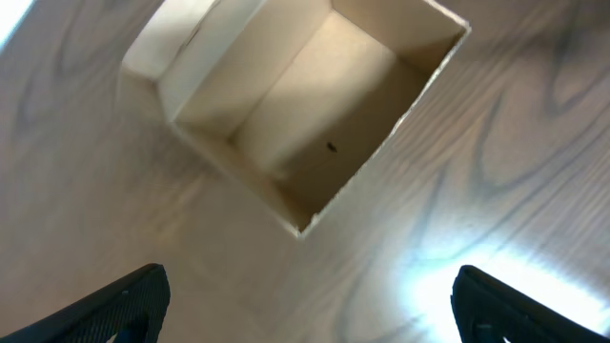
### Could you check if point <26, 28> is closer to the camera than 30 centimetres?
No

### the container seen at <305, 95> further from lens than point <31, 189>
No

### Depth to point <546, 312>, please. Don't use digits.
Six centimetres

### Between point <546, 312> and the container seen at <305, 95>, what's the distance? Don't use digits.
Twenty-nine centimetres

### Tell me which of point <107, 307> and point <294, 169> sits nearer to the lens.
Point <107, 307>

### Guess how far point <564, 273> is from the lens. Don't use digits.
Twenty-eight centimetres

